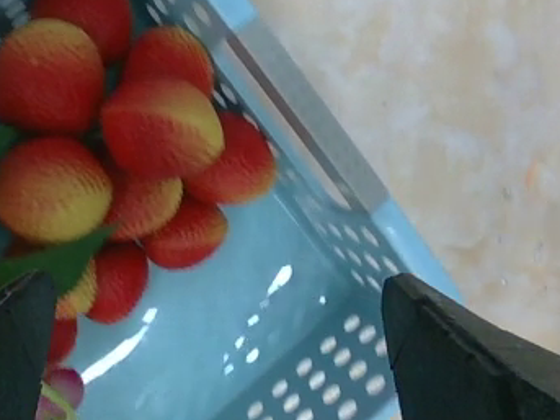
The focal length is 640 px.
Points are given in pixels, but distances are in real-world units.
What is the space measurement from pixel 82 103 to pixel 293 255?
141 millimetres

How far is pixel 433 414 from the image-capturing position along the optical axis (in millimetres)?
117

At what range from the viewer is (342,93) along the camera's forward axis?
0.31 metres

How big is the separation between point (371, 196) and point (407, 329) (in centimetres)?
10.2

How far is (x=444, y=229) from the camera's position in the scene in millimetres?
336

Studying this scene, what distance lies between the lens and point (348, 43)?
0.31 meters

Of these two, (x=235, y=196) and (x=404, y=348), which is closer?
(x=404, y=348)

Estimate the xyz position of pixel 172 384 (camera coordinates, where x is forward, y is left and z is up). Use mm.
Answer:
(298, 51, -82)

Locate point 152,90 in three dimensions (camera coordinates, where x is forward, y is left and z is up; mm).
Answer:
(198, 40, 38)

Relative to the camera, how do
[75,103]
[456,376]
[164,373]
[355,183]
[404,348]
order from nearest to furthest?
1. [456,376]
2. [404,348]
3. [75,103]
4. [355,183]
5. [164,373]

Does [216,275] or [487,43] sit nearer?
[216,275]

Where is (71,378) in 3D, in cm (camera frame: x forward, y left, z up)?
(24.0, 8.1, -6.5)

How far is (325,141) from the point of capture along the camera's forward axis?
0.733 feet

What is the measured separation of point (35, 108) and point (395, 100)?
186 mm

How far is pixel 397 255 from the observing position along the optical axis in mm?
238

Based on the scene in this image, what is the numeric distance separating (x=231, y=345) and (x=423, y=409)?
0.621 feet

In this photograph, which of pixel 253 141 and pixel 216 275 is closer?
pixel 253 141

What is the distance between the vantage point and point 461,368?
10.4cm

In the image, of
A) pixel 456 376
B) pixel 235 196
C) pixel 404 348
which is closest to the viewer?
pixel 456 376

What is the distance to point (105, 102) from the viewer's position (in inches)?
7.95

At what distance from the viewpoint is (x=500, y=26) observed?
33.5 cm

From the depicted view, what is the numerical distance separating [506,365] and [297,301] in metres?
0.22
